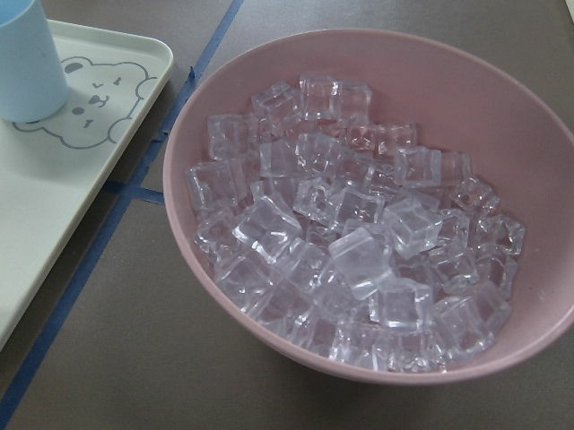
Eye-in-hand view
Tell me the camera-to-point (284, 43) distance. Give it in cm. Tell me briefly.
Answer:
Looking through the camera, point (284, 43) is about 24.2 cm away.
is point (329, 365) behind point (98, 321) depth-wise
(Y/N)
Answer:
N.
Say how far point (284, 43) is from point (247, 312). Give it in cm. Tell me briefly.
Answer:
Going straight from point (284, 43) to point (247, 312) covers 15.6 cm.
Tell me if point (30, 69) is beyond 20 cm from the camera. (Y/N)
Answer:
Y.
